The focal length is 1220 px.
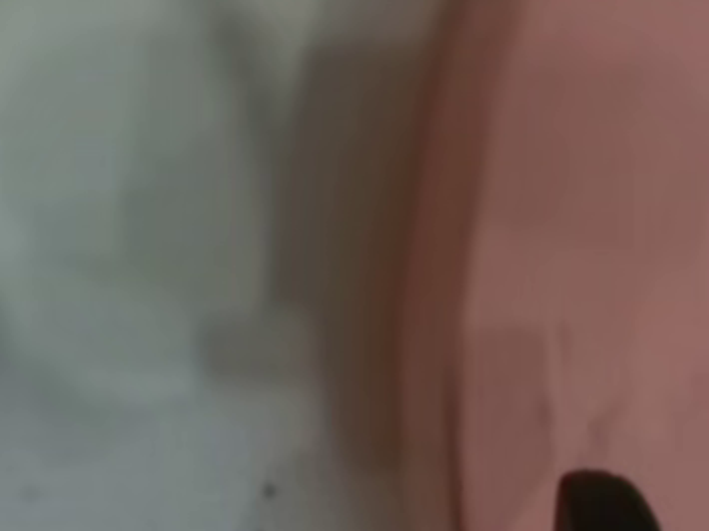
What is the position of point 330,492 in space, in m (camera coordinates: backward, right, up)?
(-0.146, -0.003, -0.027)

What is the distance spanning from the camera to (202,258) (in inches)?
5.22

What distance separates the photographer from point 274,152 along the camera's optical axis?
13.6cm

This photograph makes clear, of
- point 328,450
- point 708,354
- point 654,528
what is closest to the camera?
point 654,528

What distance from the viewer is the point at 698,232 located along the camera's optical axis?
0.566ft

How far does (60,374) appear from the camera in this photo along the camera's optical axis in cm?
12.4

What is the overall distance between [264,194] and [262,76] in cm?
1.3

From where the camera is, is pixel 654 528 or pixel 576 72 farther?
pixel 576 72

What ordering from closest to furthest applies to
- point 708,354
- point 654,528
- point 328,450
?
point 654,528 → point 328,450 → point 708,354

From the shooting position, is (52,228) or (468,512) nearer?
(52,228)

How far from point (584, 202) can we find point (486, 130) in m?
0.02

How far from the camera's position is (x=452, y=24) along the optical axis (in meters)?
0.15

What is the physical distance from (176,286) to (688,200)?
3.03 inches

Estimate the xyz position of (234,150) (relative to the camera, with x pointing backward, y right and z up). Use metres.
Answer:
(-0.133, -0.013, 0.013)

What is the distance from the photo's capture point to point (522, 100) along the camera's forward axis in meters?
0.15

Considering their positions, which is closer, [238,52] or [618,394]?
[238,52]

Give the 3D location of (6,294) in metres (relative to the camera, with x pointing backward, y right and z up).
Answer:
(-0.120, -0.034, -0.003)

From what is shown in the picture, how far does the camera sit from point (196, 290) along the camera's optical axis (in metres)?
0.13

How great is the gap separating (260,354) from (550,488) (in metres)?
0.05

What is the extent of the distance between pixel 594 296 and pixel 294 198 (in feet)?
0.15

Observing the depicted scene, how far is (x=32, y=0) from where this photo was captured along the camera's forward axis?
0.12 metres

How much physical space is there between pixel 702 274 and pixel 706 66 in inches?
1.14

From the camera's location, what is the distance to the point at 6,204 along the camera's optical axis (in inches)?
4.69
